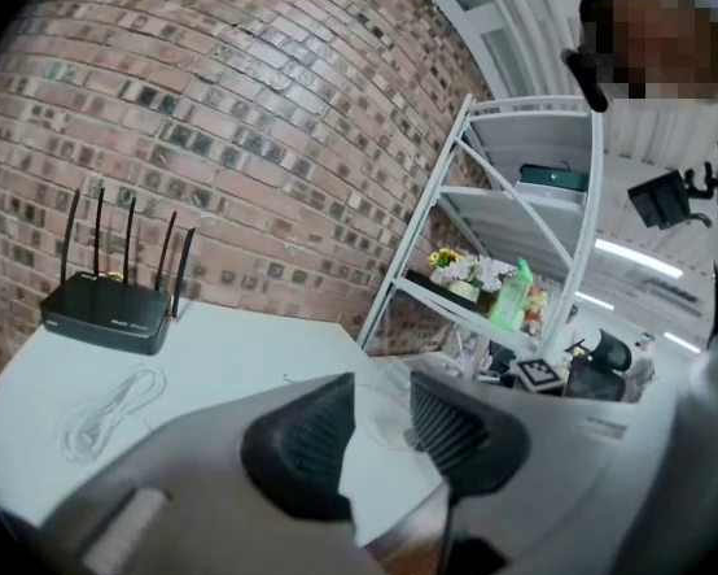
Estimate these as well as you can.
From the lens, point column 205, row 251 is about 43.9 centimeters away.
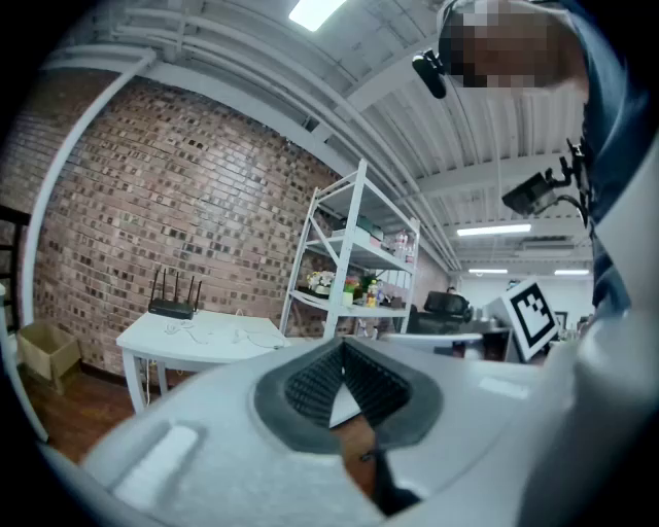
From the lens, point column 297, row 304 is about 131.6 centimeters away.
